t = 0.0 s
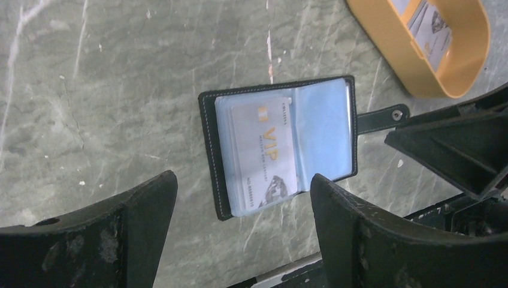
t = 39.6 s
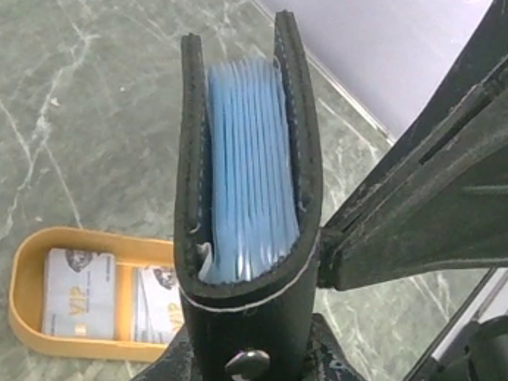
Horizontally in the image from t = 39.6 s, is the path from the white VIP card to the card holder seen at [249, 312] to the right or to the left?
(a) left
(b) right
b
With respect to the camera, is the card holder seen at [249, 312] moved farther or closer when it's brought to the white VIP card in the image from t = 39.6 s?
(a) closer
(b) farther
b
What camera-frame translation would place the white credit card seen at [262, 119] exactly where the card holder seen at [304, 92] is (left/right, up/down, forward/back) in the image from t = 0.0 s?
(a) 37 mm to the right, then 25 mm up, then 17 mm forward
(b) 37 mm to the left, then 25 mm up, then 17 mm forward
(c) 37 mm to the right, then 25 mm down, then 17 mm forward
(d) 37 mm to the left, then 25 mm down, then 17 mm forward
a
